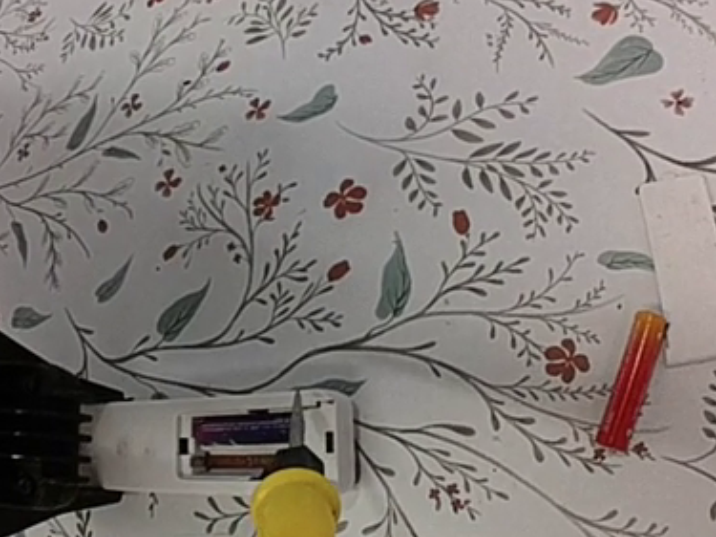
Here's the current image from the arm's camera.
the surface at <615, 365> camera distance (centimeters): 20
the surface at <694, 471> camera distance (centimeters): 18
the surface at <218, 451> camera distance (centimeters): 22
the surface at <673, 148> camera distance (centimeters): 21
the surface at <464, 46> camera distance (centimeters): 25
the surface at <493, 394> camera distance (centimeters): 21
